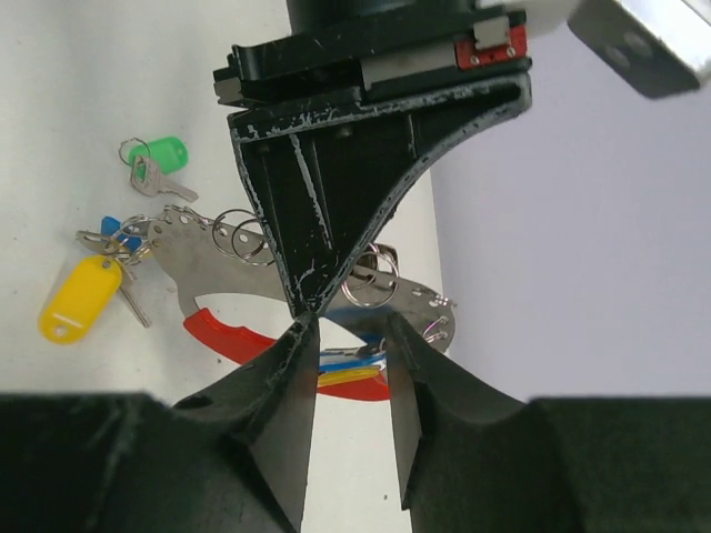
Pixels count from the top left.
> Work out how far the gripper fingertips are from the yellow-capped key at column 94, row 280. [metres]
I estimate 0.15 m.
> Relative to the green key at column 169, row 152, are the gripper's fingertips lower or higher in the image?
The gripper's fingertips are lower in the image.
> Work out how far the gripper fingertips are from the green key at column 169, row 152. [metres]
I estimate 0.22 m.
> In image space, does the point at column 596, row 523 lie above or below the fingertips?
In the shot, the point at column 596, row 523 is below the fingertips.
